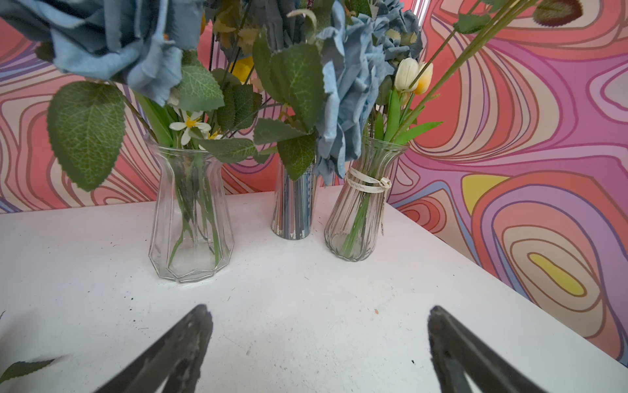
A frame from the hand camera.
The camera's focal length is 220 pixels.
Prompt: Looking at this frame, how far are the fingertips from the vase at pixel (352, 228)?
1. 30.4 cm
2. 21.3 cm
Response: 1.

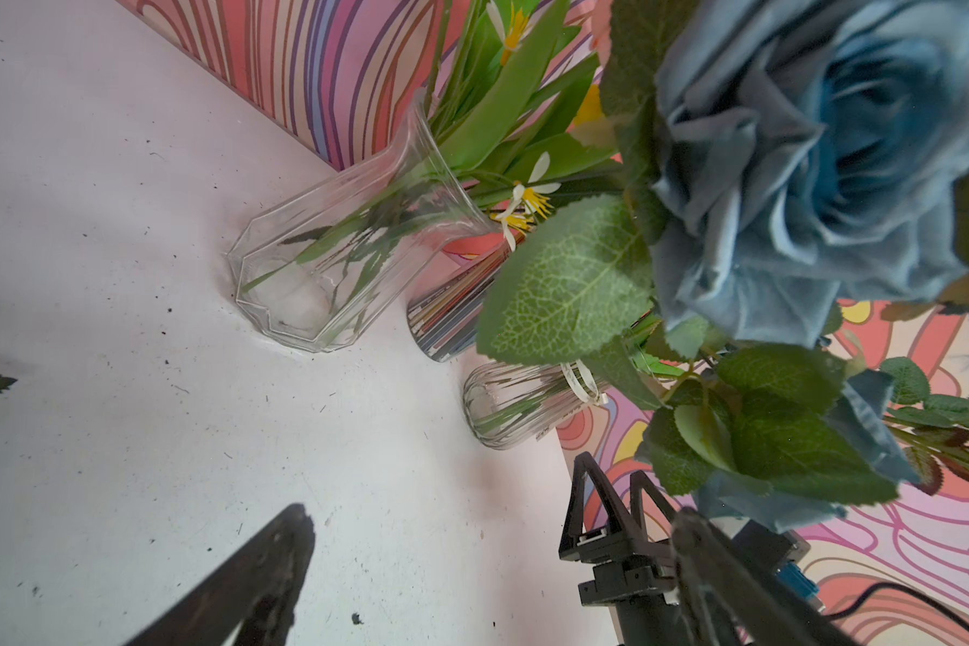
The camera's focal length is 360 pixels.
Prompt: Looking at this frame, how far are the fingertips from the vase at pixel (333, 251)?
1. 6.1 cm
2. 11.1 cm
3. 20.2 cm
Response: 3.

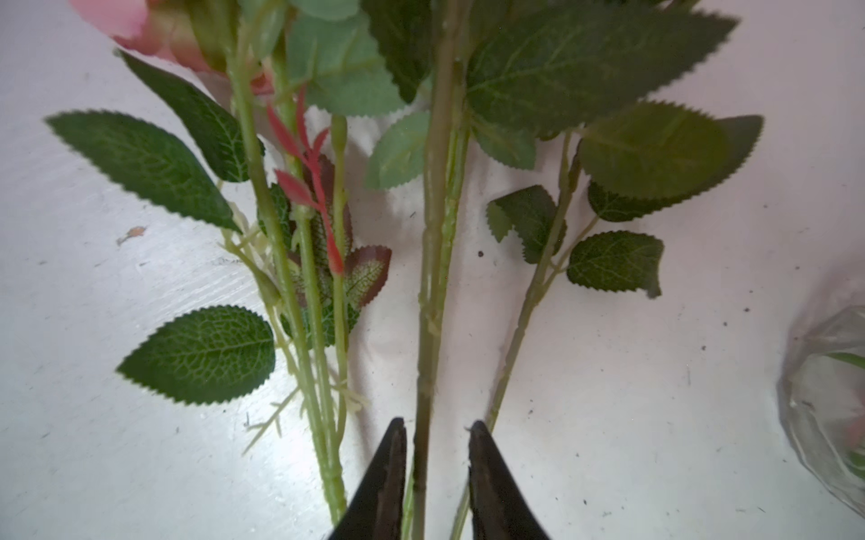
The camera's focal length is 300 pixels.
Prompt: Looking at this frame, how far are the fingertips from the thick green stem at pixel (569, 175)?
1. 21.4 cm
2. 10.6 cm
Response: 2.

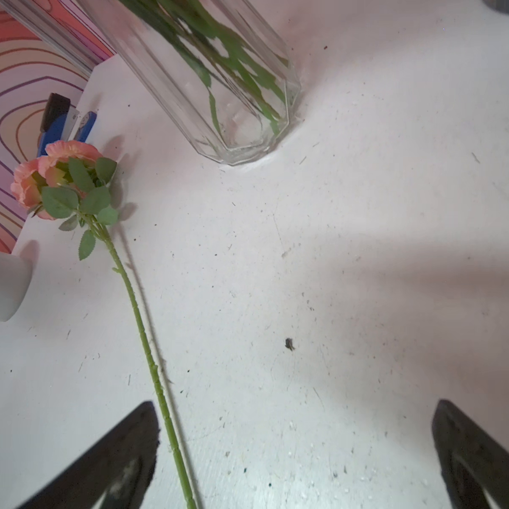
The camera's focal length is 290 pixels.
Prompt: Looking at this frame, how far are the fingertips from the vase at pixel (205, 54)?
1. 51.0 cm
2. 21.3 cm
3. 33.0 cm
4. 78.8 cm
Response: 2.

